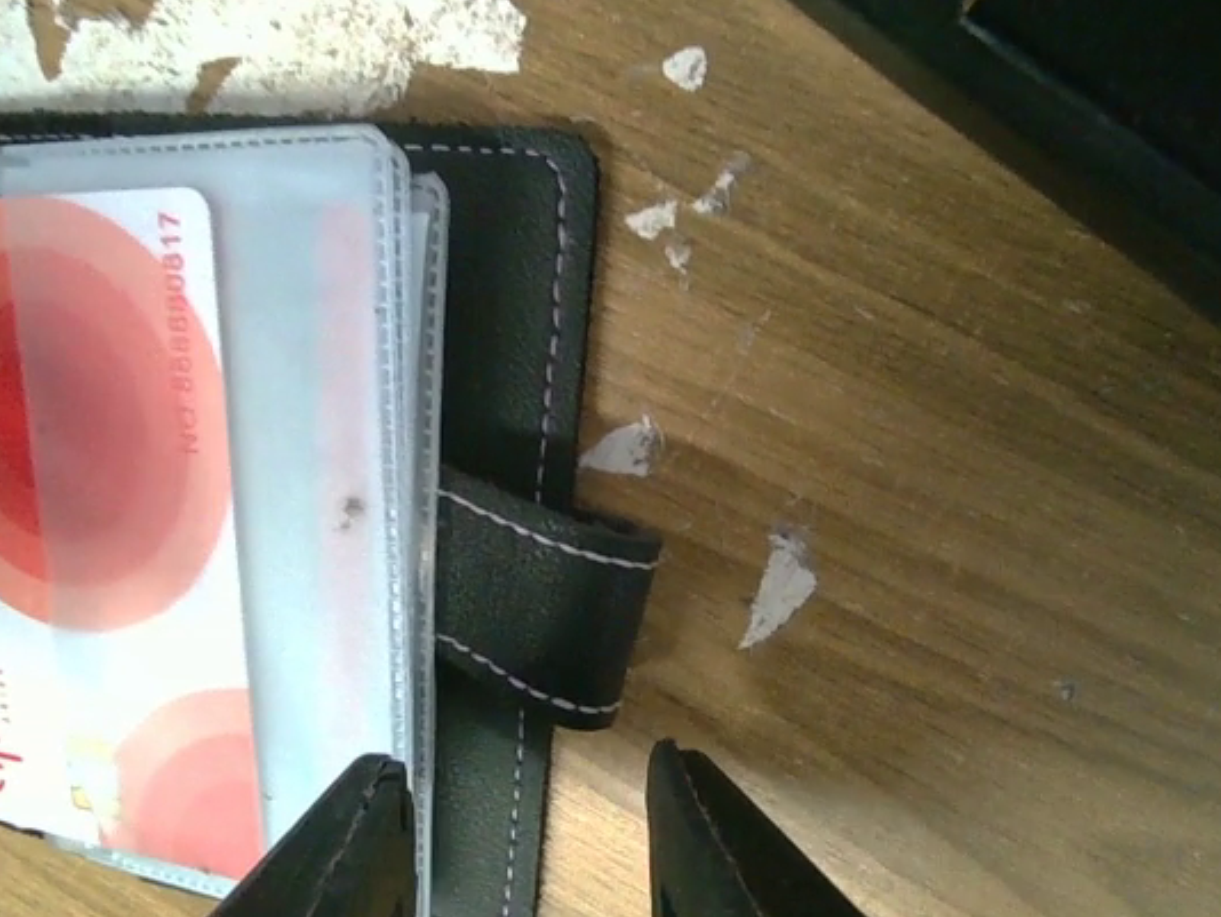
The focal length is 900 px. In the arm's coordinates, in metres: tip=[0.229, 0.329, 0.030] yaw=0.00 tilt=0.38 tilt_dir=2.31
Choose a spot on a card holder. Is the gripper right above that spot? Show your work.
Card holder: at (540, 581)
Where the gripper would land: (563, 742)
Gap right in the picture ≈ 0.000 m
Gap up in the picture ≈ 0.023 m
Picture right, in the arm's axes = (cos(yaw), sin(yaw)) = (cos(0.00), sin(0.00)) = (1.000, 0.000)
Picture up, in the arm's axes = (-sin(yaw), cos(yaw)) = (0.000, 1.000)
Move = gap right × picture right + gap up × picture up = 0.000 × (1.000, 0.000) + 0.023 × (0.000, 1.000) = (0.000, 0.023) m
Goal = tip + move = (0.229, 0.329) + (0.000, 0.023) = (0.229, 0.352) m
Distance to move = √(0.000² + 0.023²) = 0.023 m
Lined up (within 0.02 m)? 0.023 ≥ 0.02, so no
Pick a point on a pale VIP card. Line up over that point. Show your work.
Pale VIP card: at (49, 325)
Where the gripper would land: (563, 742)
Gap right in the picture ≈ -0.060 m
Gap up in the picture ≈ 0.051 m
Picture right, in the arm's axes = (cos(yaw), sin(yaw)) = (cos(0.00), sin(0.00)) = (1.000, 0.000)
Picture up, in the arm's axes = (-sin(yaw), cos(yaw)) = (0.000, 1.000)
Move = gap right × picture right + gap up × picture up = -0.060 × (1.000, 0.000) + 0.051 × (0.000, 1.000) = (-0.060, 0.051) m
Goal = tip + move = (0.229, 0.329) + (-0.060, 0.051) = (0.169, 0.380) m
Distance to move = √((-0.060)² + 0.051²) = 0.079 m
Lined up before the move (within 0.02 m)? 0.079 ≥ 0.02, so no
